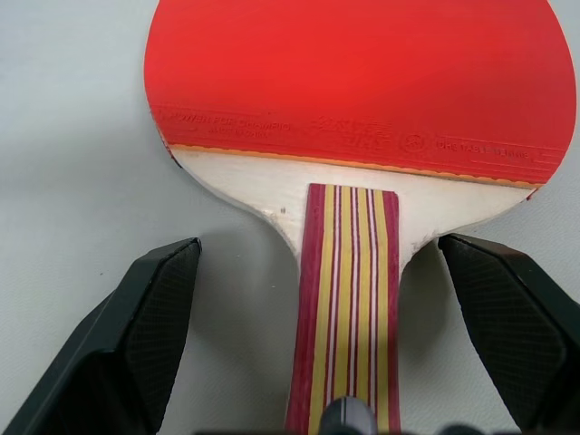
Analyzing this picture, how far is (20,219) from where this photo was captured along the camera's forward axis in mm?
112

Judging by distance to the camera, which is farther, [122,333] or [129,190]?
[129,190]

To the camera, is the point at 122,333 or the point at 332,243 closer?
the point at 122,333

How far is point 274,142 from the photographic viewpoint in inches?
4.10

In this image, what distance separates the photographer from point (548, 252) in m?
0.115

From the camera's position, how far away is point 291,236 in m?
0.090

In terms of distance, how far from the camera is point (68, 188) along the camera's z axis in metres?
0.117

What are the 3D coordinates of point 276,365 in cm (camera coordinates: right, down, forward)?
(-0.2, 4.1, 9.8)

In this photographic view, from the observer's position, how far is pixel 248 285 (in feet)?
0.353

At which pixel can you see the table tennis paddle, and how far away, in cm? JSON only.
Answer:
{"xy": [352, 118], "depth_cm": 10.7}

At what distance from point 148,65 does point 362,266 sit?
89 mm

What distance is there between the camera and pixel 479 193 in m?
0.106

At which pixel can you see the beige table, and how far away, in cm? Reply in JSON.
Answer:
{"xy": [82, 180], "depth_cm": 11.8}

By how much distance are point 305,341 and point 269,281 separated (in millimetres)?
34

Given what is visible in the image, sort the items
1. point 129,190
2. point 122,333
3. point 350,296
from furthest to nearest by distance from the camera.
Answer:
1. point 129,190
2. point 350,296
3. point 122,333

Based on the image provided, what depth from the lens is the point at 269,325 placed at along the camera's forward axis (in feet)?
0.336

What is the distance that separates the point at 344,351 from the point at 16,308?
9.3cm

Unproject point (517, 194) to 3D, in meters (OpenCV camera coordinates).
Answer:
(0.070, -0.007, 0.107)

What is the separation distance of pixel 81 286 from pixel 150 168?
0.044 meters
